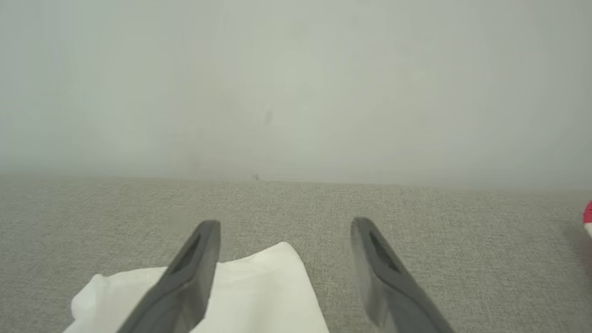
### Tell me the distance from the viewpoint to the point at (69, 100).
Roughly 47.2 centimetres.

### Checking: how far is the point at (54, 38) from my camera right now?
Roughly 43.1 centimetres.

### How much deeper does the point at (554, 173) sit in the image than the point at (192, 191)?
Roughly 9.1 centimetres.

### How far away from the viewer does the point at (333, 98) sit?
Roughly 39.8 centimetres.

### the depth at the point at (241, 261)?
Roughly 19.9 centimetres.

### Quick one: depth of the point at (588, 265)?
Roughly 18.1 centimetres.

